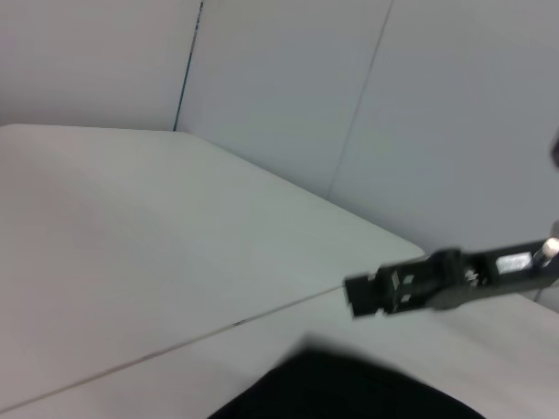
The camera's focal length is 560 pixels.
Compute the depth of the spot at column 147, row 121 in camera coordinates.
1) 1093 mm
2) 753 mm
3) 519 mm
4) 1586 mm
1
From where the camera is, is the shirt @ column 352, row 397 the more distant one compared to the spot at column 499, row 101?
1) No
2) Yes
1
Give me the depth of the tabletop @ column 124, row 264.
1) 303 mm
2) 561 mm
2
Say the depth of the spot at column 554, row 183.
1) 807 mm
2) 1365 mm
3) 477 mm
1
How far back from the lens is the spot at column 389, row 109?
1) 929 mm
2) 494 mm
1
